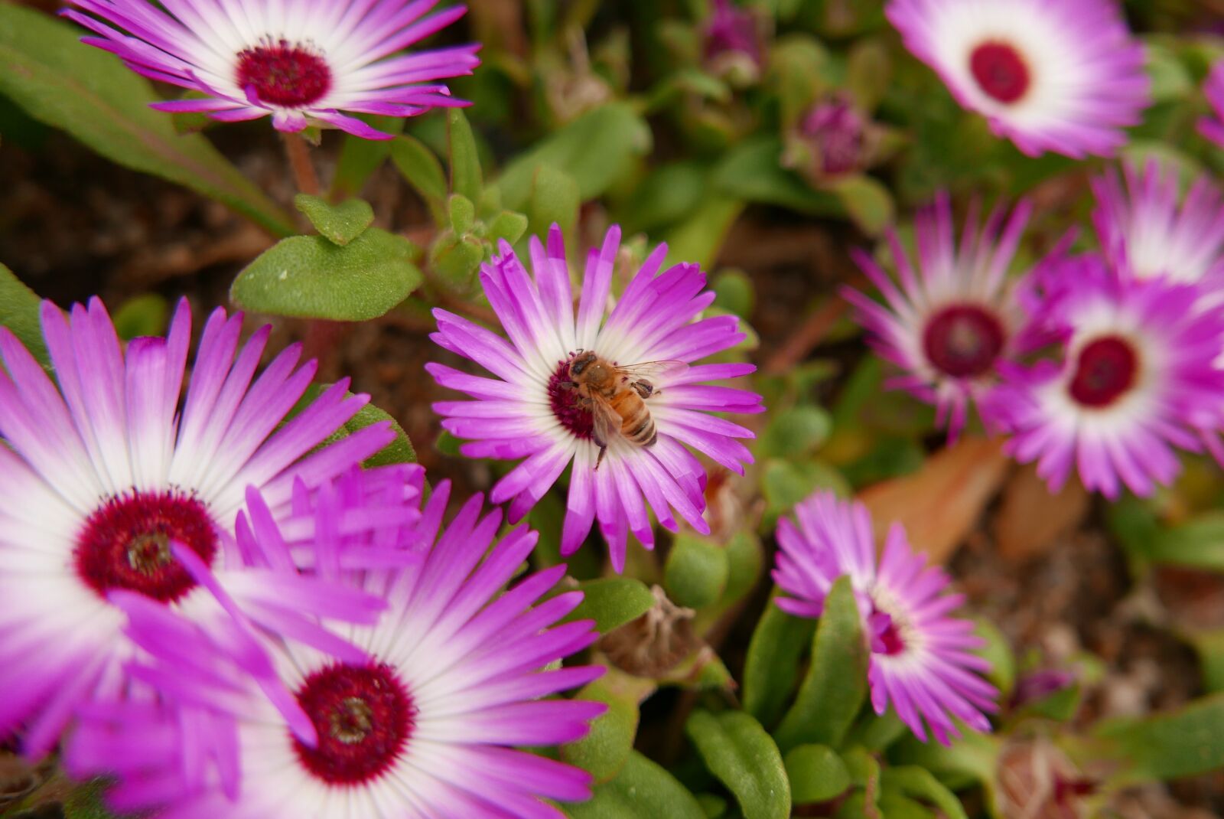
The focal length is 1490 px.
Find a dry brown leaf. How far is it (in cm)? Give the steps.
Location: (940, 496)
Endpoints: (877, 534), (1005, 455)
Size in pixels = sqrt((1005 - 877)^2 + (534 - 455)^2) = 150 px
Actual size: about 2.2 cm
Depth = focal length * actual size / size in pixels = 1490 * 2.2 / 150 = 21.9 cm
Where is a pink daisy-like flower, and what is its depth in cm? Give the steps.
Location: (568, 402)
Endpoints: (483, 282), (742, 473)
Size in pixels = sqrt((742 - 483)^2 + (473 - 282)^2) = 322 px
Actual size: about 3.4 cm
Depth = focal length * actual size / size in pixels = 1490 * 3.4 / 322 = 15.7 cm
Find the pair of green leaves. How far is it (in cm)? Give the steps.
Location: (330, 269)
Endpoints: (230, 288), (419, 251)
Size in pixels = sqrt((419 - 230)^2 + (288 - 251)^2) = 193 px
Actual size: about 2.0 cm
Depth = focal length * actual size / size in pixels = 1490 * 2.0 / 193 = 15.4 cm
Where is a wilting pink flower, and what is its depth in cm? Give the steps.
Location: (889, 614)
Endpoints: (795, 506), (987, 729)
Size in pixels = sqrt((987 - 795)^2 + (729 - 506)^2) = 294 px
Actual size: about 3.5 cm
Depth = focal length * actual size / size in pixels = 1490 * 3.5 / 294 = 17.7 cm
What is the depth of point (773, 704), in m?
0.176
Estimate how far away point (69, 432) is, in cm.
14.5
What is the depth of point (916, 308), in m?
0.211
